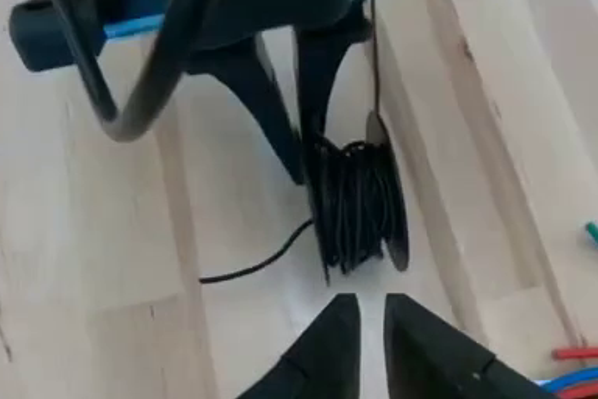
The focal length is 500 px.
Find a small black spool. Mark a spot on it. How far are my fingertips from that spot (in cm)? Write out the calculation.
Where the fingertips would meet: at (374, 319), depth ≈ 10.9 cm
Small black spool: at (352, 173), depth ≈ 20.4 cm
Ahead = object depth − fingertip depth = 20.4 − 10.9 = 9.5 cm
Right of the fingertips ≈ 0.1 cm
Down from the fingertips ≈ -4.3 cm
Distance = √(ahead² + right² + down²) = √(9.5² + 0.1² + (-4.3)²) = 10.4 cm
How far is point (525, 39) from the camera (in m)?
0.29
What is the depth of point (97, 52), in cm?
17.7
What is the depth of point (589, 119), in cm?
27.5
